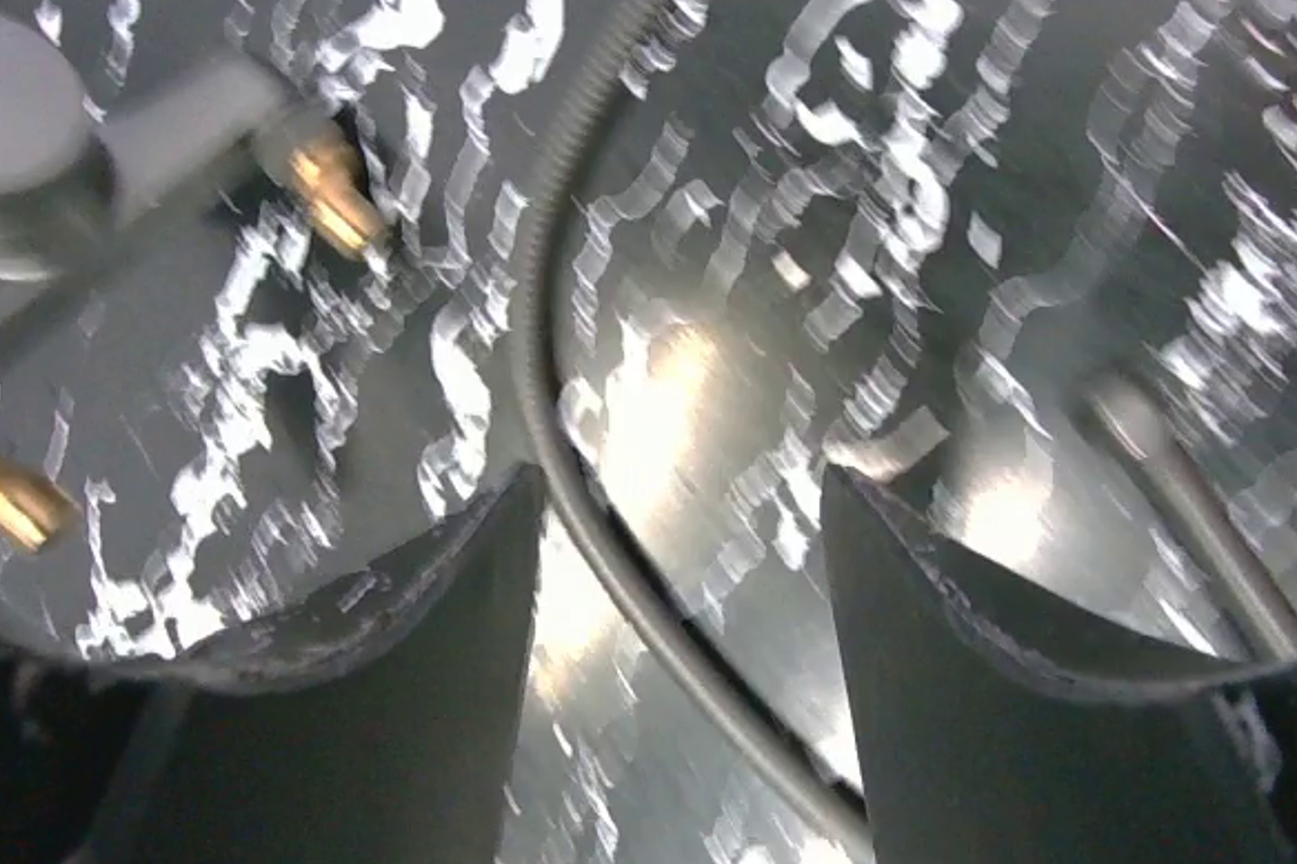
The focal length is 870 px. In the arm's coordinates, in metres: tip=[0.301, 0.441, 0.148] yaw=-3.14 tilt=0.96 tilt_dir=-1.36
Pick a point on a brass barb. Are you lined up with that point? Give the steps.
Brass barb: at (14, 498)
Spot straight below the gripper: (800, 454)
Gap right in the picture: about -0.218 m
Gap up in the picture: about -0.011 m
Picture right, in the arm's axes = (cos(yaw), sin(yaw)) = (cos(-3.14), sin(-3.14)) = (-1.000, -0.002)
Picture up, in the arm's axes = (-sin(yaw), cos(yaw)) = (0.002, -1.000)
Move = gap right * picture right + gap up * picture up = -0.218 * (-1.000, -0.002) + (-0.011) * (0.002, -1.000) = (0.218, 0.011) m
Target = tip + move = (0.301, 0.441) + (0.218, 0.011) = (0.519, 0.452) m
Distance to move = sqrt(0.218^2 + 0.011^2) = 0.218 m
Lined up (within 0.02 m)? 0.218 >= 0.02, so no
